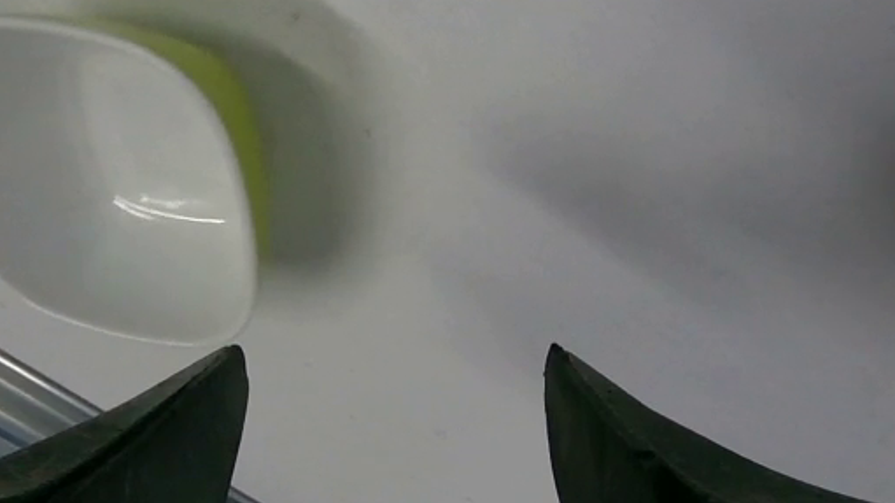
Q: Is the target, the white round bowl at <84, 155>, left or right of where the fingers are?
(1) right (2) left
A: (2)
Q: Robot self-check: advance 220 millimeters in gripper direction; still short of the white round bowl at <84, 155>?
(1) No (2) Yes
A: (1)
